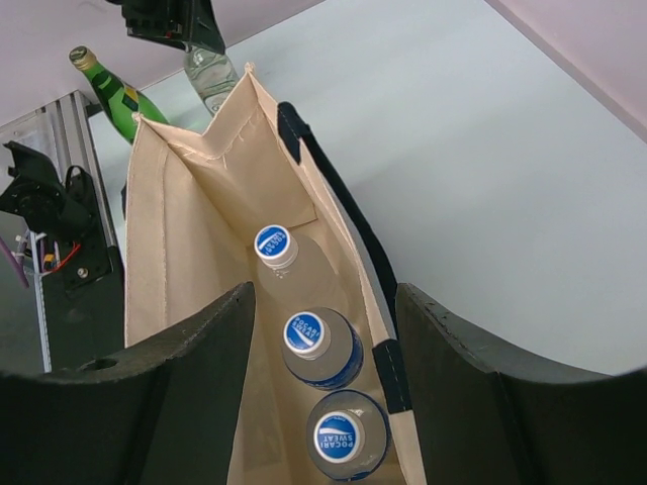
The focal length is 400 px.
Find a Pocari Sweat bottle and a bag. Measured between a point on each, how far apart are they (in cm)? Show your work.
Pocari Sweat bottle: at (321, 346), depth ≈ 27.2 cm
Bag: at (203, 191), depth ≈ 38.5 cm
Gap across the image ≈ 16.9 cm
Depth gap = 38.5 − 27.2 = 11.3 cm
Distance = √(gap across the image² + depth gap²) = √(16.9² + 11.3²) = 20.3 cm
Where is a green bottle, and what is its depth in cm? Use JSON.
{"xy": [119, 100], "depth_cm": 53.6}
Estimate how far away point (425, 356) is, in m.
0.105
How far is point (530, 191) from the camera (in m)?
0.508
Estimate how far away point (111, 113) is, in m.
0.546
